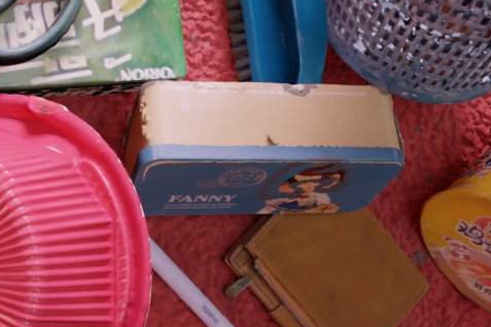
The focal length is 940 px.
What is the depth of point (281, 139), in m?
0.568
